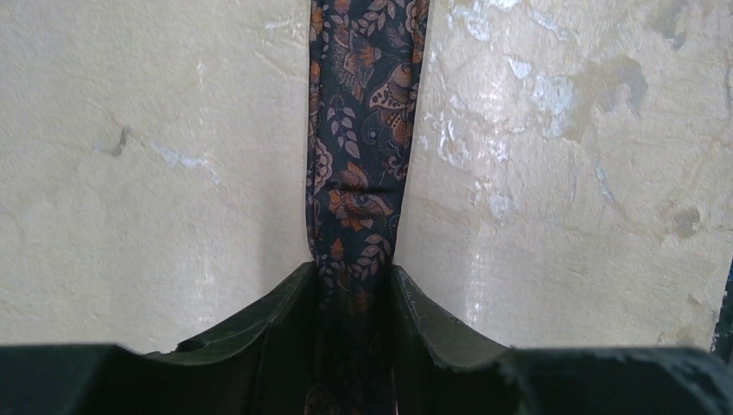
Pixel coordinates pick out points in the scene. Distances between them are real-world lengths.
pixel (x=444, y=98) to pixel (x=335, y=22) straight line:
4.9 cm
pixel (x=199, y=315) camera distance:
15.3 cm
real distance pixel (x=215, y=23) to pixel (x=207, y=54):
1.2 cm
pixel (x=507, y=277) depth estimate:
15.6 cm
pixel (x=507, y=277) ↔ pixel (x=199, y=315) distance:
12.9 cm
estimated depth of pixel (x=207, y=54):
13.8 cm
estimated depth of pixel (x=335, y=22):
13.2 cm
